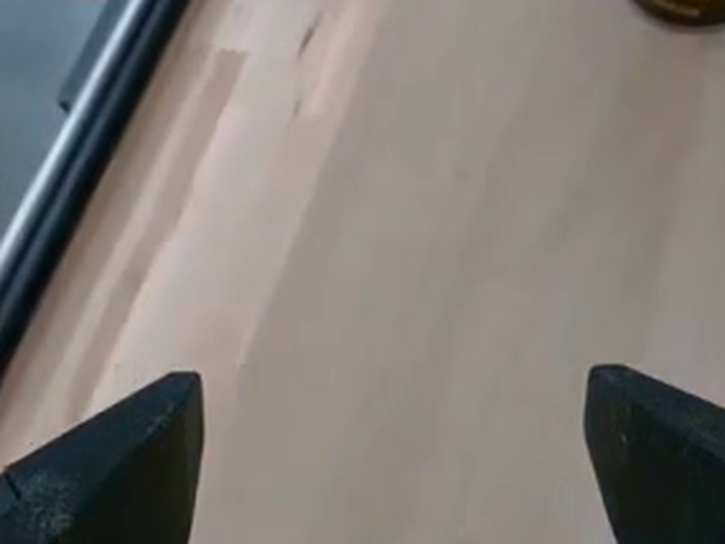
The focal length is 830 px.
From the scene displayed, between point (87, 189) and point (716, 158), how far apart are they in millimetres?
346

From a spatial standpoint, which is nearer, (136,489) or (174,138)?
(136,489)

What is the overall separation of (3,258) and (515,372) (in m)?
0.324

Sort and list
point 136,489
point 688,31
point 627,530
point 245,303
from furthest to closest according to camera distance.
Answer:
1. point 245,303
2. point 688,31
3. point 627,530
4. point 136,489

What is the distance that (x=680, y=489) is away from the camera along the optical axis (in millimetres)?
84

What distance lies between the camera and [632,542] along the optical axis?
3.75 inches

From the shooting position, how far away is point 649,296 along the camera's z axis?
10.16 inches

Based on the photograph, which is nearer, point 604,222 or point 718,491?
point 718,491

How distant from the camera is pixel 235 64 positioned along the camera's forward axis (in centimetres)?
50.4

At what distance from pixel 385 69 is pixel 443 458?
0.475ft

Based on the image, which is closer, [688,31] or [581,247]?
[581,247]

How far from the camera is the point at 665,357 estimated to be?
9.84 inches

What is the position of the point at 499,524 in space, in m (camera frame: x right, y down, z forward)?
(0.039, 0.072, 0.238)

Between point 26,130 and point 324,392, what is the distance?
144.2 centimetres

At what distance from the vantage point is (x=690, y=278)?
0.258 m

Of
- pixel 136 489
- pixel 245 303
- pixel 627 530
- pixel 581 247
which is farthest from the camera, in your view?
pixel 245 303

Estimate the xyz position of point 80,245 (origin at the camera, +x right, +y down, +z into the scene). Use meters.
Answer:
(-0.163, -0.016, 0.468)

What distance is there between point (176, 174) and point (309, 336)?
24.1 cm

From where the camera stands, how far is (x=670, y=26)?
0.969ft

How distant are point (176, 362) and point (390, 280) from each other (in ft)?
0.643

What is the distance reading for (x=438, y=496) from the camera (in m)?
0.243

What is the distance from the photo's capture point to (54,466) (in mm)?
73

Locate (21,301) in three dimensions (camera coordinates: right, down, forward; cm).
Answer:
(-18.9, 1.6, 44.7)
